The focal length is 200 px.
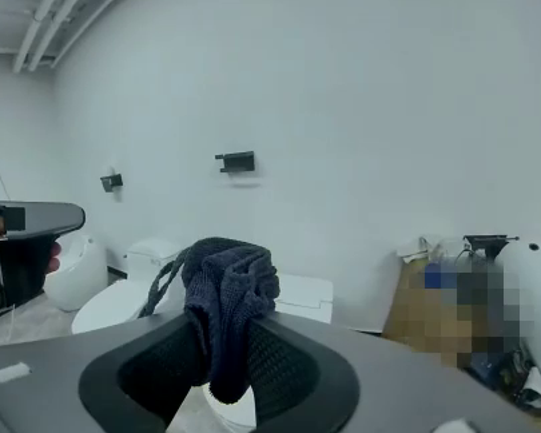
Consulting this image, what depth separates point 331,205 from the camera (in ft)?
3.144

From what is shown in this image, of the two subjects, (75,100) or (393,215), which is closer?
(393,215)

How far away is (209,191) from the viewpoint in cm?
111.7

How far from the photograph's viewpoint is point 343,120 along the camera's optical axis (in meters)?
0.823

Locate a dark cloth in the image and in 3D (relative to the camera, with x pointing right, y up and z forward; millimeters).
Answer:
[229, 269], at (-20, -27, 99)

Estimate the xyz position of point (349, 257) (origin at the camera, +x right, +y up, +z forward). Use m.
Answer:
(0.397, -0.202, 1.014)

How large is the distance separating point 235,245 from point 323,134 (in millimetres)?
881

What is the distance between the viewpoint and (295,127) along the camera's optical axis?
0.887m

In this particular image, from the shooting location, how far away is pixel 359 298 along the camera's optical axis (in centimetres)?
106.6

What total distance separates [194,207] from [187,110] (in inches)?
23.31

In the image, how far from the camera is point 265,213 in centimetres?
106.7

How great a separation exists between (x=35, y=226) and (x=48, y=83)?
2962 mm

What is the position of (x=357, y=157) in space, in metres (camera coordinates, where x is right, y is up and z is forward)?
(0.382, 0.250, 0.858)

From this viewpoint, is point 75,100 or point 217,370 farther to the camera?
point 75,100

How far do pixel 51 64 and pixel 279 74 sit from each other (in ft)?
8.821

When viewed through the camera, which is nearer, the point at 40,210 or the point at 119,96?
the point at 40,210

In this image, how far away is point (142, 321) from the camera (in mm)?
74

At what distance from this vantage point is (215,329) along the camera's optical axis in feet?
0.288
